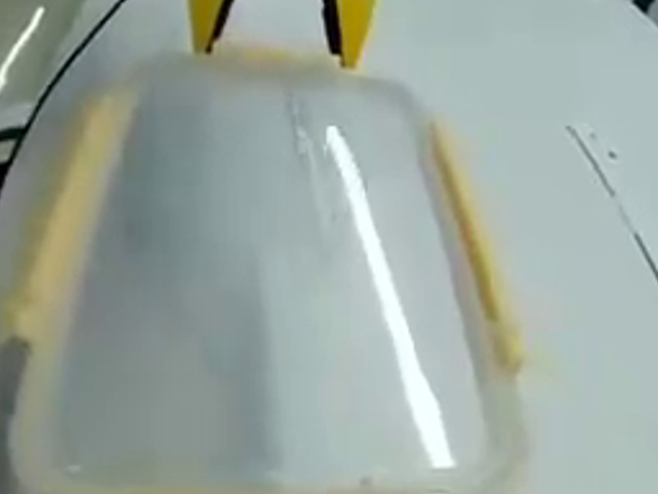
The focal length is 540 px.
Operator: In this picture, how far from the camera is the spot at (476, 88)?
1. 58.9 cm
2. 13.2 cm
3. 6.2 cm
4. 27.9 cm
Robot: 1
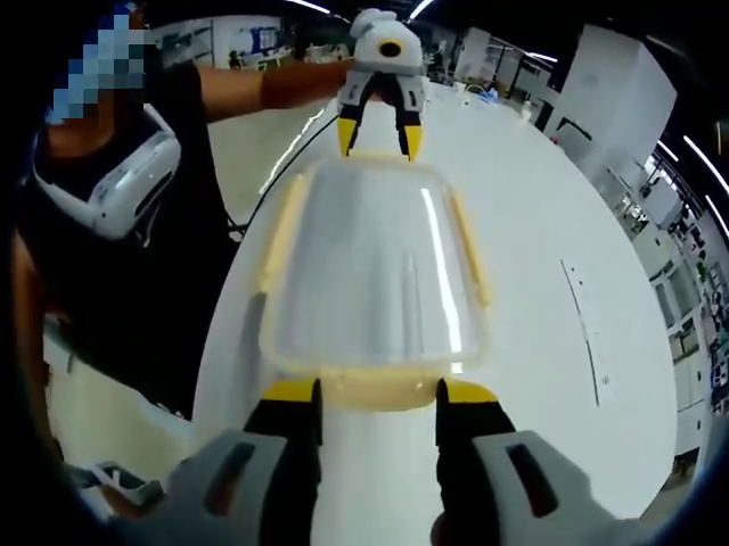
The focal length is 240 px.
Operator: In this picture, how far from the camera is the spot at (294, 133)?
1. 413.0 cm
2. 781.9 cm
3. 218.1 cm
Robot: 3
